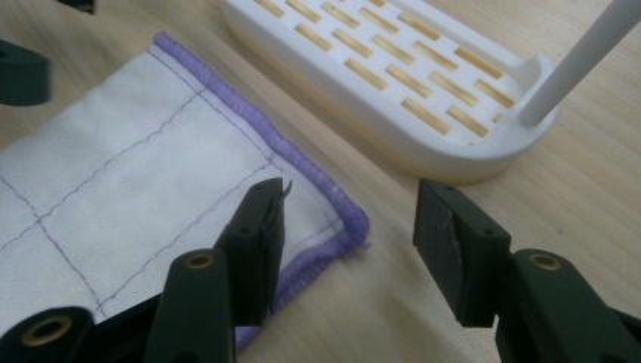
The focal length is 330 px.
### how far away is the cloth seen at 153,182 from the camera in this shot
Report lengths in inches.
Estimated at 5.1 inches.

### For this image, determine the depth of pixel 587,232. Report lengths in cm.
Depth: 12.3 centimeters.

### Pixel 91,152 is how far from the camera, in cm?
The camera is 14.6 centimeters from pixel 91,152.

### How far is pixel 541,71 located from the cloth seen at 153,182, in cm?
roughly 15.3 centimeters

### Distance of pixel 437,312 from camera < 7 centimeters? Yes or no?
no

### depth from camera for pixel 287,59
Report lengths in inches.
About 5.5 inches.

